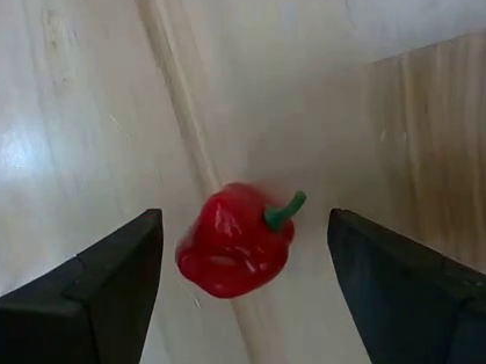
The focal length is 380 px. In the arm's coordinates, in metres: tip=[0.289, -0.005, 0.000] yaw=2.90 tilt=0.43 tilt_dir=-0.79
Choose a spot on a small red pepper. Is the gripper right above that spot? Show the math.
Small red pepper: pixel (231, 249)
Going straight down, the gripper lands at: (248, 224)
Offset right in the picture ≈ -0.001 m
Offset up in the picture ≈ -0.003 m
Picture right, in the arm's axes = (cos(yaw), sin(yaw)) = (cos(2.90), sin(2.90)) = (-0.971, 0.239)
Picture up, in the arm's axes = (-sin(yaw), cos(yaw)) = (-0.239, -0.971)
Move = offset right * picture right + offset up * picture up = -0.001 * (-0.971, 0.239) + (-0.003) * (-0.239, -0.971) = (0.002, 0.003) m
New position = tip + move = (0.289, -0.005) + (0.002, 0.003) = (0.291, -0.002) m
Length of the move = sqrt(0.002^2 + 0.003^2) = 0.004 m
Lined up (within 0.02 m)? 0.004 < 0.02, so yes
